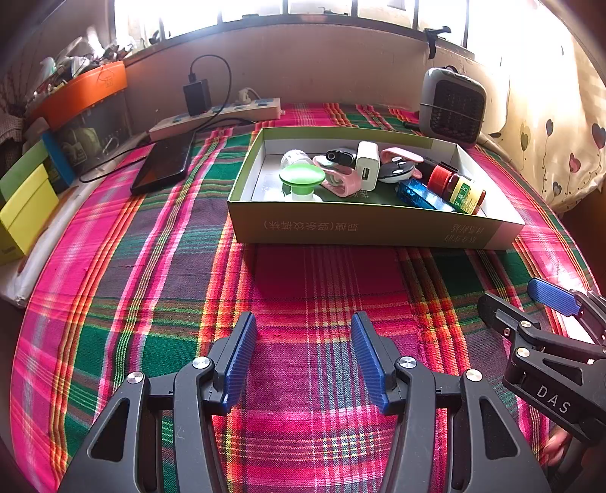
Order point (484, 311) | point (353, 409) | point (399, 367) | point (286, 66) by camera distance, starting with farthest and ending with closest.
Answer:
point (286, 66), point (484, 311), point (353, 409), point (399, 367)

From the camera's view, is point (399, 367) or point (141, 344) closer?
point (399, 367)

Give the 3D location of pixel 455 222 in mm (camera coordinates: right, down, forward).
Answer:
(106, -25, 136)

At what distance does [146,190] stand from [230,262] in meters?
0.166

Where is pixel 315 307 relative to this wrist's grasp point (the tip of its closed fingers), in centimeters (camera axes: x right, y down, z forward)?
(0.8, -0.6, 0.2)

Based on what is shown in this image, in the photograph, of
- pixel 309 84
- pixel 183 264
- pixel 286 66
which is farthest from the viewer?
pixel 309 84

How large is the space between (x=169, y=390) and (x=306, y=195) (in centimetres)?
14.8

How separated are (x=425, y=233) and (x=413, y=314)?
0.057 meters

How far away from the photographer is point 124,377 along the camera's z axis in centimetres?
9.8

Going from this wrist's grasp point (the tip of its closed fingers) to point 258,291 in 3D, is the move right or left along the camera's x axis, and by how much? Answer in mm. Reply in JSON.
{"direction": "left", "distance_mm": 27}

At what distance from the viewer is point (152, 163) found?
248 millimetres

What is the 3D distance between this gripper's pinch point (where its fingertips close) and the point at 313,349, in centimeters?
2.0

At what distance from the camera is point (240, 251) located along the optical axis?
0.524ft

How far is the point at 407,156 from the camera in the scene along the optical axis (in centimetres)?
20.3

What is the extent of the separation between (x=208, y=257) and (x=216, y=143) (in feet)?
0.711

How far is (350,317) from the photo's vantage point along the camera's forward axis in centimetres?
12.8

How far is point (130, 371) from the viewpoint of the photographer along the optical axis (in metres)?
0.101

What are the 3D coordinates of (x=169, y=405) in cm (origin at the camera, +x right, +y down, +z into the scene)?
(-4.6, 5.1, 6.0)

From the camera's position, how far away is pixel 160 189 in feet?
0.718

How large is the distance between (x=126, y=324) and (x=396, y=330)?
0.174m

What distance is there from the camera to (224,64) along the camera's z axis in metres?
0.342

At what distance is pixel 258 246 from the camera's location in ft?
0.532

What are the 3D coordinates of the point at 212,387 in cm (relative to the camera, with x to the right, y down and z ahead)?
(-3.1, 4.4, 6.7)

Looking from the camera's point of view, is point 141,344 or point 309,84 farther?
point 309,84

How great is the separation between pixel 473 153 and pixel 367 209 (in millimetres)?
360

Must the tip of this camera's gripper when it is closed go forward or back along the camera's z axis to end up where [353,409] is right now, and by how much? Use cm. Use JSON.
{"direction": "back", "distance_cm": 3.5}

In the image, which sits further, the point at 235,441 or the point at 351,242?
the point at 351,242
